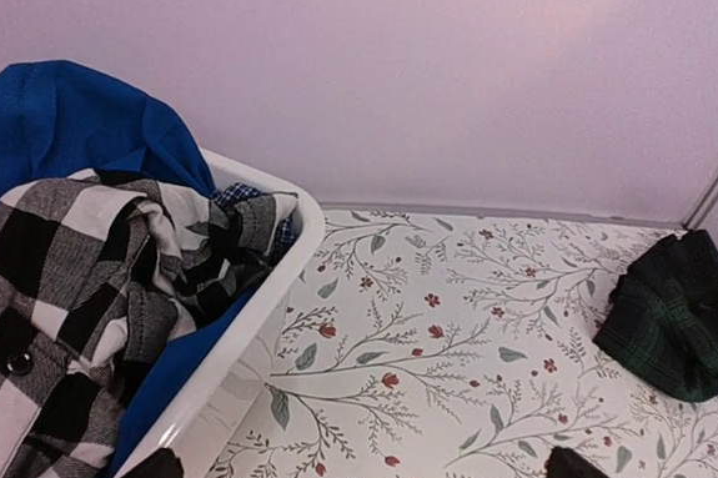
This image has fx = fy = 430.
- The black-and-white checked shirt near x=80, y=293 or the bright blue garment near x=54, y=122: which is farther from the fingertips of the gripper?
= bright blue garment
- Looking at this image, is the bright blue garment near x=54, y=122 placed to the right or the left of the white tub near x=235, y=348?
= left
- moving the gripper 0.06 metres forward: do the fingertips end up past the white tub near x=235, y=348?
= No.
